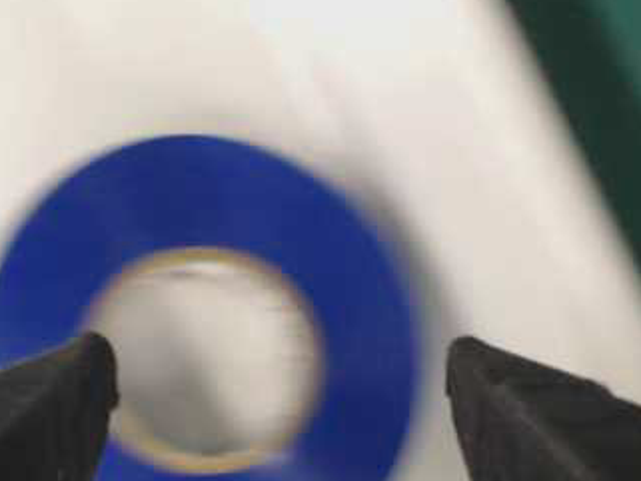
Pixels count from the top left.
Of the pair point (554, 452) and point (406, 440), the one farther out is point (406, 440).
The Euclidean distance from point (392, 324) to point (108, 170) measures 54 mm.
The distance between the lens and point (478, 428) is 148 mm.
The image puts point (258, 158) at a depth of 218 mm.
The depth of point (108, 170) is 216 mm.
The estimated distance from point (540, 78) to point (258, 158) is 64 mm.
Point (392, 324) appears at a camera distance of 219 mm.
Measured from the camera, point (540, 78) is 250 mm away.
